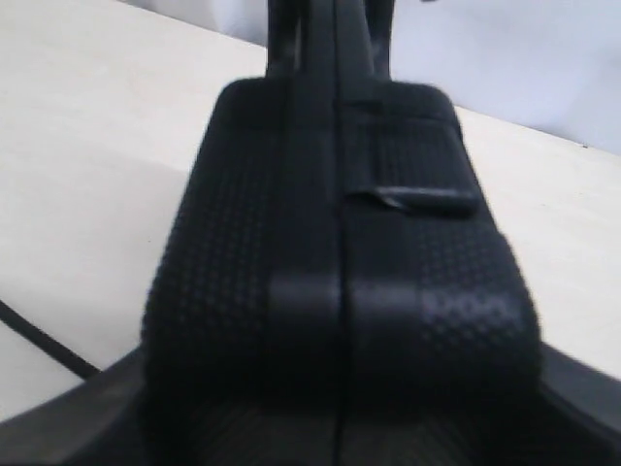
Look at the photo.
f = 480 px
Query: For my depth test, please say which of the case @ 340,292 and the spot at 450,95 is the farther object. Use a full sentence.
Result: Measured from the camera, the farther of the case @ 340,292 and the spot at 450,95 is the spot at 450,95.
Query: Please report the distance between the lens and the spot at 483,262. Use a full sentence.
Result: In this image, the depth of the spot at 483,262 is roughly 6.4 cm.
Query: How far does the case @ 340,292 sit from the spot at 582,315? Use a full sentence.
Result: The estimated distance from the case @ 340,292 to the spot at 582,315 is 44.0 cm.
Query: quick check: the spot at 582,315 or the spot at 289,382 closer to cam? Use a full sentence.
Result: Between the spot at 582,315 and the spot at 289,382, the lens is nearest to the spot at 289,382.
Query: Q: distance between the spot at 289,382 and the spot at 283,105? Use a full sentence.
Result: The estimated distance from the spot at 283,105 to the spot at 289,382 is 4.8 cm.
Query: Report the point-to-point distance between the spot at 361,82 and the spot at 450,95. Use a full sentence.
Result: The spot at 450,95 lies at a distance from the spot at 361,82 of about 56.3 cm.
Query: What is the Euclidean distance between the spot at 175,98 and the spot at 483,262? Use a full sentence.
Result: As the crow flies, the spot at 175,98 to the spot at 483,262 is 47.9 cm.
